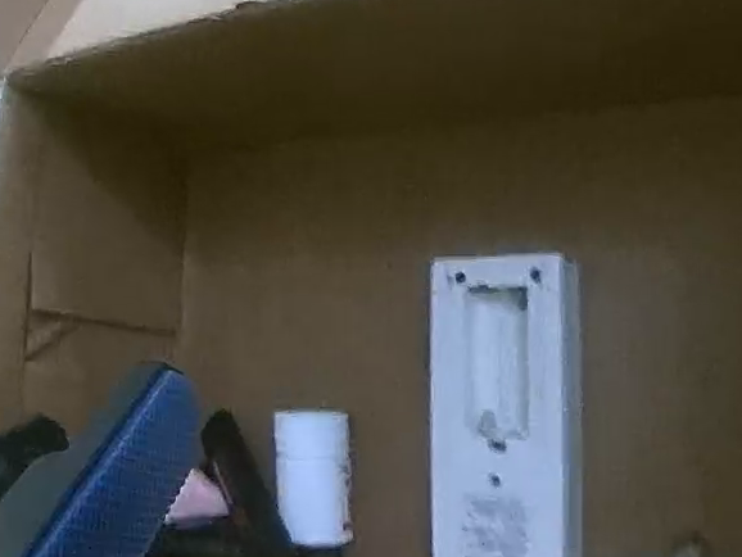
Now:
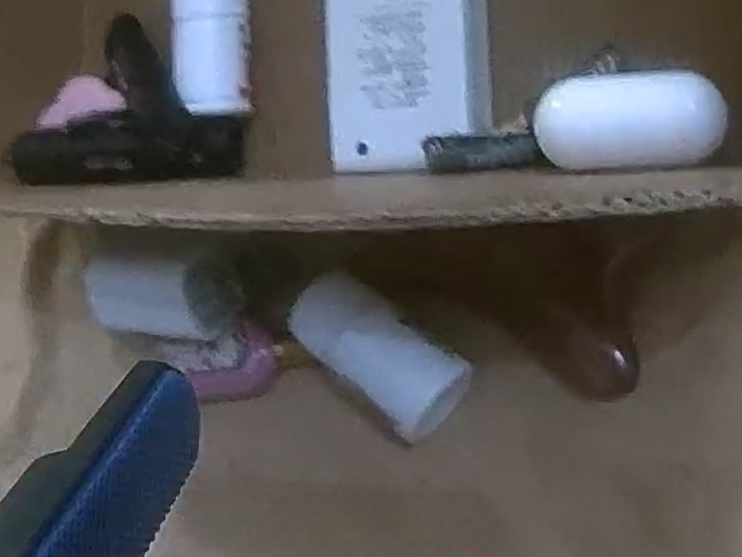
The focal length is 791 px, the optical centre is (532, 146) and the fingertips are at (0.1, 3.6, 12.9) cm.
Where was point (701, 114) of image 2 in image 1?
out of view
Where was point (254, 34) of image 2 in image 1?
[356, 469]
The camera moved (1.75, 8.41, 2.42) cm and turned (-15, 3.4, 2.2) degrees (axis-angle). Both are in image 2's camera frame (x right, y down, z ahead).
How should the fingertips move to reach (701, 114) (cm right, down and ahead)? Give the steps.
In image 1: out of view, so can't triangulate
Estimated depth: about 16.5 cm
Right of the camera = (x - centre x) * depth / focal length = (701 - 532) * 16.5 / 791 = 3.5 cm
Down from the camera = (y - centre y) * depth / focal length = (114 - 146) * 16.5 / 791 = -0.7 cm
From the fingertips = (right, down, depth) - fingertips = (3.5, -0.7, 16.5) - (0.1, 3.6, 12.9) = (3.4, -4.3, 3.6) cm
Between the fingers? no
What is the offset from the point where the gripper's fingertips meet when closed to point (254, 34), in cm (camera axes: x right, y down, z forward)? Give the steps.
In image 1: (356, 469)
Lens distortion: too large to triangulate
Estimated depth: about 25.5 cm
Right of the camera: about -9.4 cm
Down from the camera: about -3.8 cm
From the fingertips = (right, down, depth) - fingertips = (-9.4, -3.8, 25.5) - (0.1, 3.6, 12.9) = (-9.5, -7.4, 12.6) cm
Between the fingers? no
